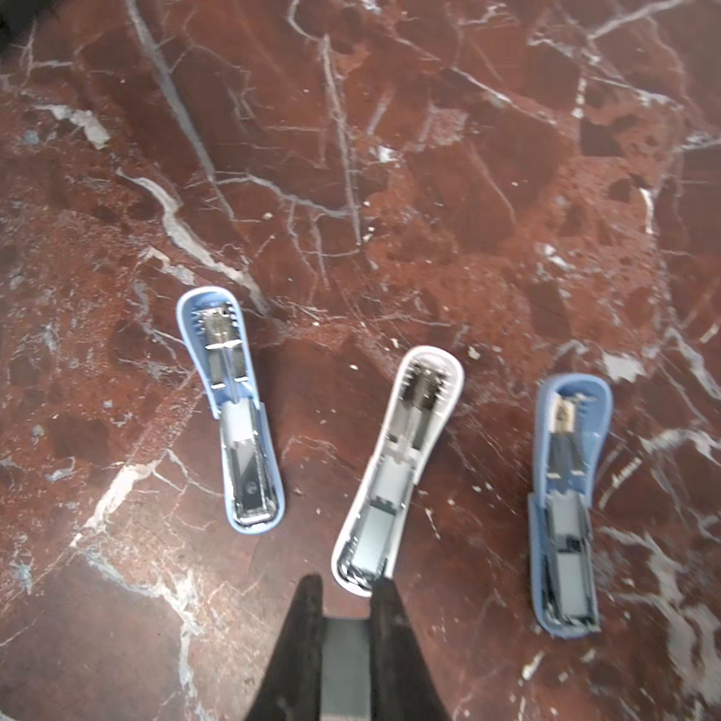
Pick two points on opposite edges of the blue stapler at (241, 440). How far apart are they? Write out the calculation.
Real size ≈ 11.1 cm
Opposite edges: (202, 287), (264, 531)
Size in pixels = sqrt((264 - 202)^2 + (531 - 287)^2) = 252 px
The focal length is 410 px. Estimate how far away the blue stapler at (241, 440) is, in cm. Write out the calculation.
Distance from the camera = focal length * real size / size in pixels = 410 * 11.1 / 252 = 18.1 cm
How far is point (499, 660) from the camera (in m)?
0.19
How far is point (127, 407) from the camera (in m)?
0.22
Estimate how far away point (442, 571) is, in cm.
19.7
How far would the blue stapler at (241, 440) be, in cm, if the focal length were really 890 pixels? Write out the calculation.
Distance from the camera = focal length * real size / size in pixels = 890 * 11.1 / 252 = 39.2 cm
